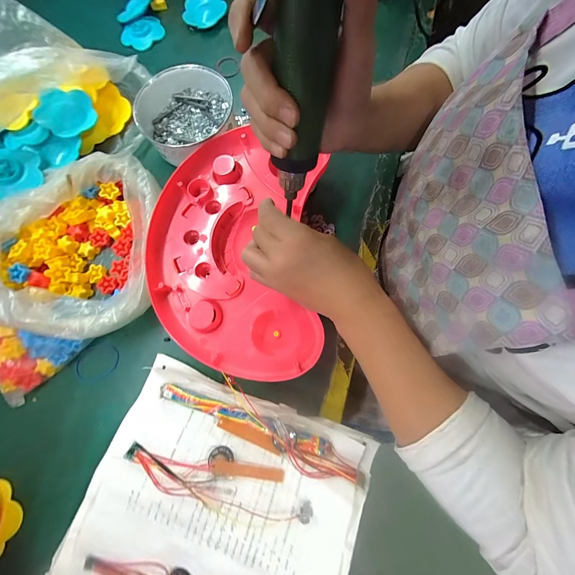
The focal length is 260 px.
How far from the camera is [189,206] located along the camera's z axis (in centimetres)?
36.6

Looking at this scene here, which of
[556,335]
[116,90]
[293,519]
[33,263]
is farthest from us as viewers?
[116,90]

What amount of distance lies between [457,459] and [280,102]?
0.285m

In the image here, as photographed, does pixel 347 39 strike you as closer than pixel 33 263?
Yes

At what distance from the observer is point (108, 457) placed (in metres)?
0.303

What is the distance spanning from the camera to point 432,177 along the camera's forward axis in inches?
8.80

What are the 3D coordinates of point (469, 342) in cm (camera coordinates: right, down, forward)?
(12.8, 3.9, 18.5)

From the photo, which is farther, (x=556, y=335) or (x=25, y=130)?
(x=25, y=130)

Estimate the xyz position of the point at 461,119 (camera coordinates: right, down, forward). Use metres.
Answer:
(0.133, -0.128, 0.201)

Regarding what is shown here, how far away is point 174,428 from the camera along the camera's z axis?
313mm

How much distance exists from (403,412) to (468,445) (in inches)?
1.82

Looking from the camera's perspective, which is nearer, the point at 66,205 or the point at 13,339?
the point at 13,339

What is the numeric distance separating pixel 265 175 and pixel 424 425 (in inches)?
13.70

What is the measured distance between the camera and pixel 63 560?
0.282 m

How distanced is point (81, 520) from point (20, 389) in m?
0.174

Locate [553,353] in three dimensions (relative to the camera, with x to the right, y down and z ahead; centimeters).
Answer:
(14.6, 3.6, 14.4)

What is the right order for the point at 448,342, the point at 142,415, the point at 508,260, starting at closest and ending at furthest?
1. the point at 508,260
2. the point at 448,342
3. the point at 142,415

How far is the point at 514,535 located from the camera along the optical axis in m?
0.174

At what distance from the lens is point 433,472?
0.203 metres

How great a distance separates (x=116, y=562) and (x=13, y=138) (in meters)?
0.549

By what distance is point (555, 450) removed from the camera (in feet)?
0.578

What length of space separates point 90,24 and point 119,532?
2.907 ft

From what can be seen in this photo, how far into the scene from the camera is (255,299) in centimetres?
33.0
